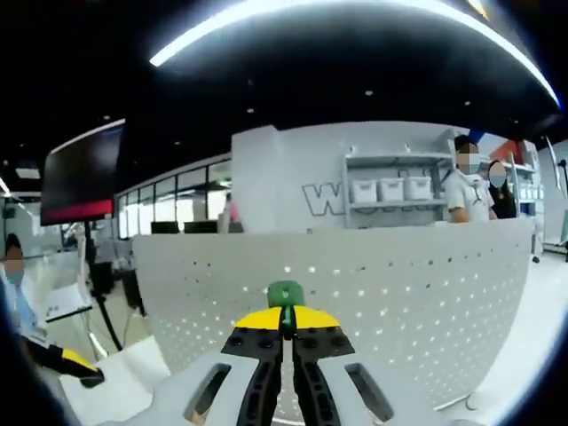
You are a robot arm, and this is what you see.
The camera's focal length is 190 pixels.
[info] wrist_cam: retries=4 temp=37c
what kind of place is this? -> it looks like a modern indoor workspace with a dark ceiling and white walls.
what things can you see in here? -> there's a gripper holding something green, a white panel with dots, a shelf with white bins, a big screen on a stand and a few people.
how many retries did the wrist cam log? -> it logged 4 retries.
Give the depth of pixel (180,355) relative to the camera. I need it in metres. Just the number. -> 0.25
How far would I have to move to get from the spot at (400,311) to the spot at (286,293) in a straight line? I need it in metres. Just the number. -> 0.14
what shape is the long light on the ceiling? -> it looks like a long curved arc through this lens.
